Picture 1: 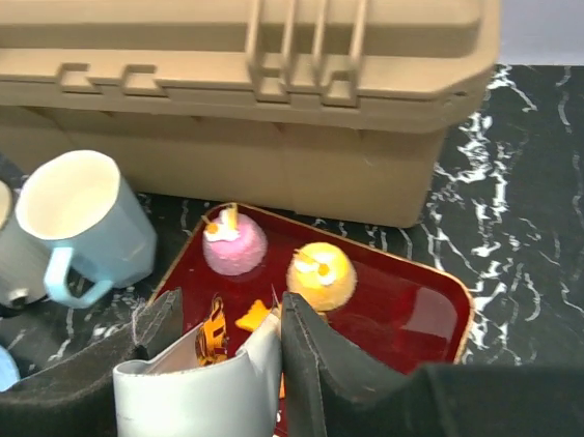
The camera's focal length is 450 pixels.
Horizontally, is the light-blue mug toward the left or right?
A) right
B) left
B

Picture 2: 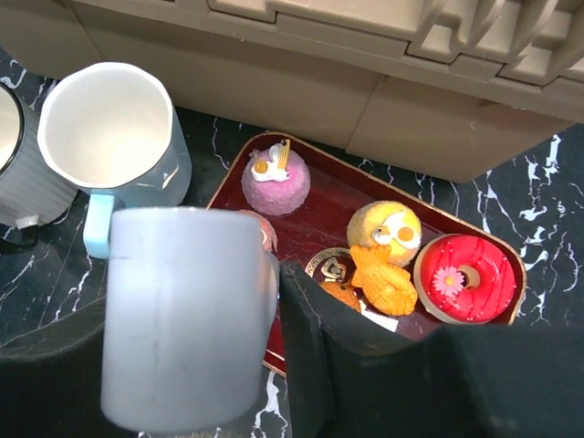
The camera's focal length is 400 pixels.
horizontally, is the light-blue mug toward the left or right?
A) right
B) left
B

